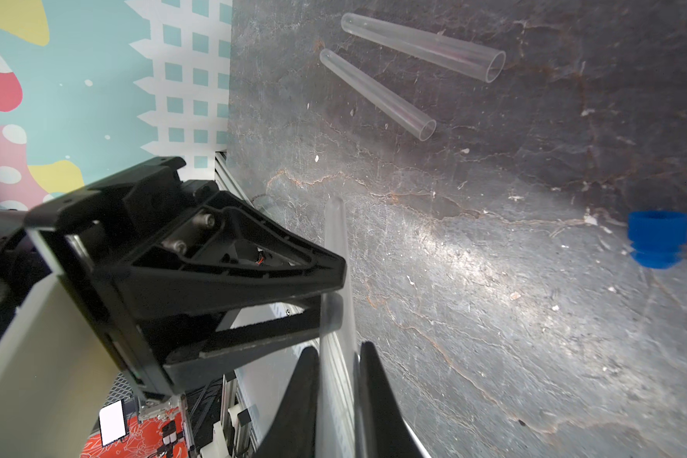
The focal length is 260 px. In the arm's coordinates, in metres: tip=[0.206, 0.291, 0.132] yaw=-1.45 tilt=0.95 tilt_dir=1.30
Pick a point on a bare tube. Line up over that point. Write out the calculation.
Bare tube: at (467, 58)
Where the gripper would land: (483, 285)
Gap right in the image ≈ -0.018 m
Gap up in the image ≈ 0.133 m
Image right, in the arm's axes = (cos(yaw), sin(yaw)) = (cos(-1.45), sin(-1.45)) = (0.121, -0.993)
Image up, in the arm's axes = (-sin(yaw), cos(yaw)) = (0.993, 0.121)
Move = gap right × image right + gap up × image up = -0.018 × (0.121, -0.993) + 0.133 × (0.993, 0.121) = (0.130, 0.034) m
New position = tip + move = (0.206, 0.291) + (0.130, 0.034) = (0.336, 0.325) m
Distance to move = √(0.130² + 0.034²) = 0.134 m
Lined up before moving (within 0.02 m)? 0.134 ≥ 0.02, so no
